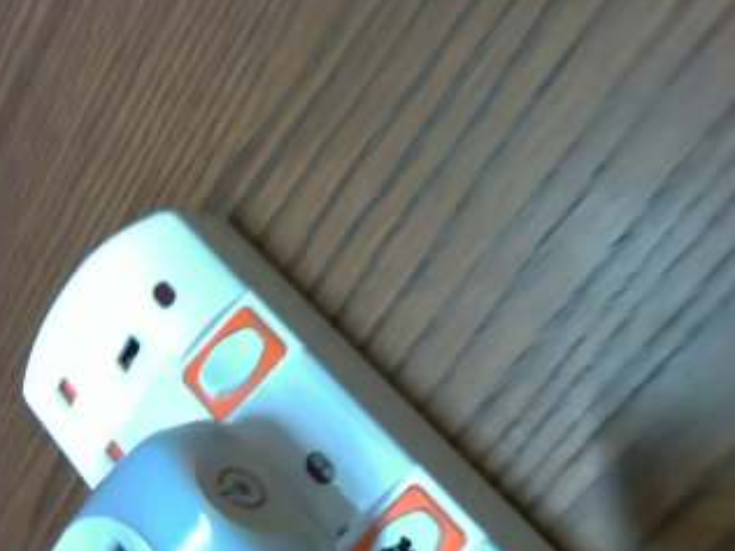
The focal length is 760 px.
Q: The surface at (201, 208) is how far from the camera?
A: 20.1 cm
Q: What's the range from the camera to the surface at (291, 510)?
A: 13.6 cm
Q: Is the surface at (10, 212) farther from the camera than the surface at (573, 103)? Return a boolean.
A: true
